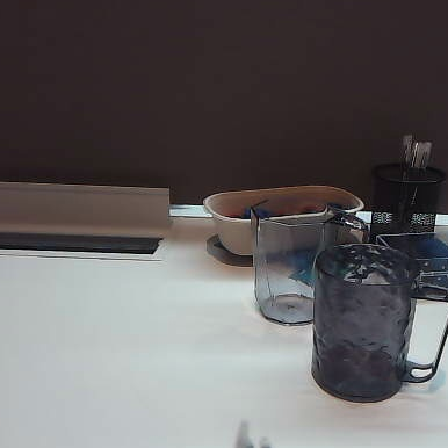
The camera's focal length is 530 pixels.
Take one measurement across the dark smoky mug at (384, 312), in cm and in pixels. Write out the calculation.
Actual span: about 11.4 cm
Endpoints: (382, 399), (387, 247)
Span in pixels = sqrt((387 - 382)^2 + (399 - 247)^2) = 152 px
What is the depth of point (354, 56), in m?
0.65
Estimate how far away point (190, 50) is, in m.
0.65
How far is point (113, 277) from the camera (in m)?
0.56
